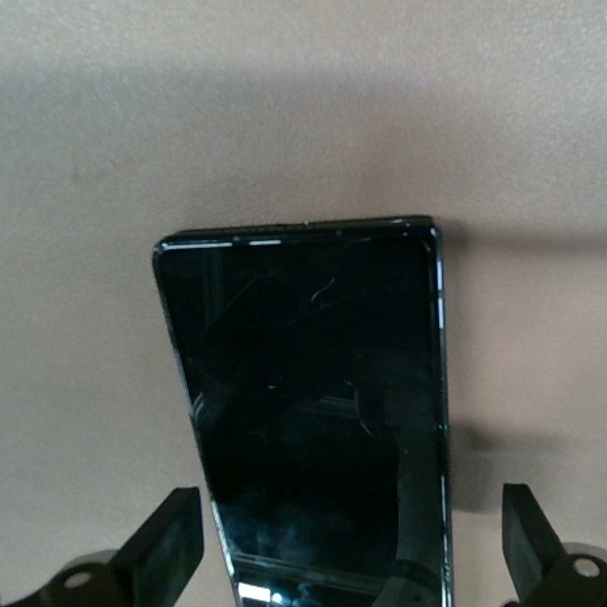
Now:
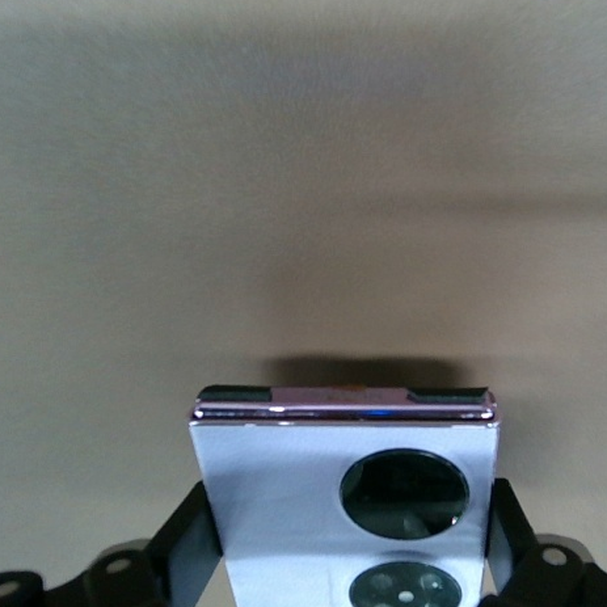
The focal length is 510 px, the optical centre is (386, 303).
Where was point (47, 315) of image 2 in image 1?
[572, 428]
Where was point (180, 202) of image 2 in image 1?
out of view
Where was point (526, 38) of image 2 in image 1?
out of view
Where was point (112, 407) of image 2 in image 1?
[577, 519]
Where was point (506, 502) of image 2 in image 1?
on the gripper
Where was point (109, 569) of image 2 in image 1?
on the gripper
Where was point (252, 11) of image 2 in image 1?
out of view
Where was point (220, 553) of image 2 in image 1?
on the gripper
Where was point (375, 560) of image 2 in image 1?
out of view
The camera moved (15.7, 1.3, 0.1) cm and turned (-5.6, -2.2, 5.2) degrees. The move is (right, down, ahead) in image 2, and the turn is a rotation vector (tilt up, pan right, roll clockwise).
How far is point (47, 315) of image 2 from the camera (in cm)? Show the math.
Same point in image 1: (572, 428)
Lens distortion: small
Without the rotation = (572, 428) rotated by (5.6, 2.2, -5.2) degrees = (599, 360)
Disparity in x = 599 - 47 = 552 px
Pixels from centre = 599 - 386 = 213 px
Depth = (focal length * move right - pixels from centre * move ahead) / disparity = (510 * 15.7 - 213 * 0.1) / 552 = (8007 - 21.3) / 552 = 7985.7 / 552 = 14.5 cm
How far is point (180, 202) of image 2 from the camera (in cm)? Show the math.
Same point in image 1: out of view, so can't triangulate
Depth by eye ~ 12.4 cm
